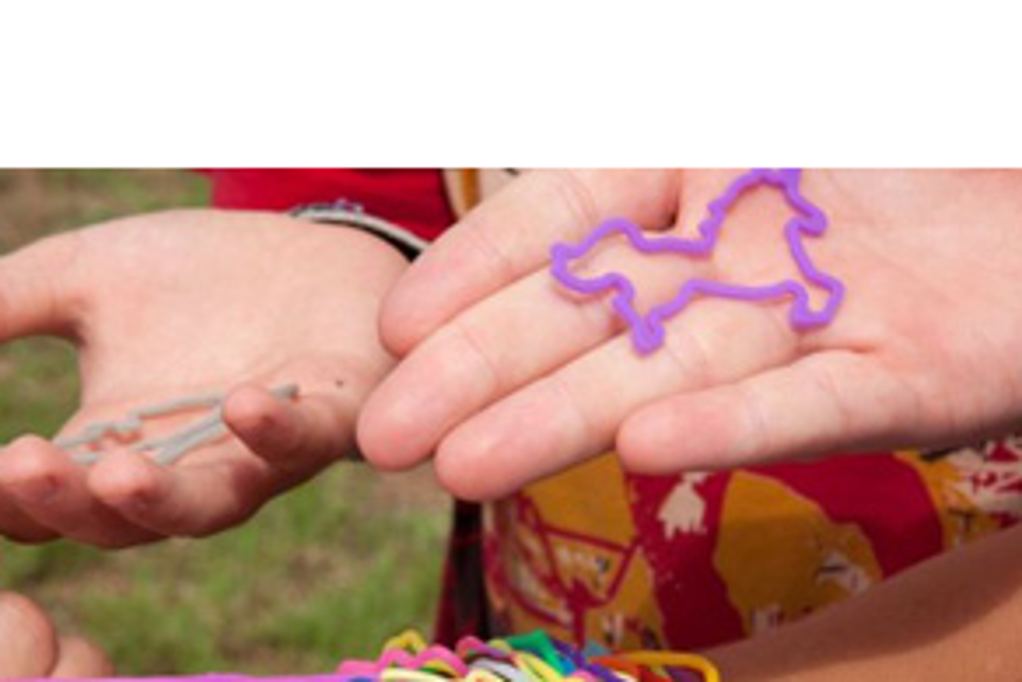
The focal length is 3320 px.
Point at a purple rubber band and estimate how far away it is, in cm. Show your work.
Position in the image: (701, 250)
Opposite edges: (558, 281), (827, 229)
Span in pixels = √((827 − 558)² + (281 − 229)²) = 274 px
Physical span ≈ 5.0 cm
Depth = focal length × physical span ÷ span in pixels = 3320 × 5.0 ÷ 274 = 60.6 cm
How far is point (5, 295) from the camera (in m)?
0.67
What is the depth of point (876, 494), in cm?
73.9
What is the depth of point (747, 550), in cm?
74.6
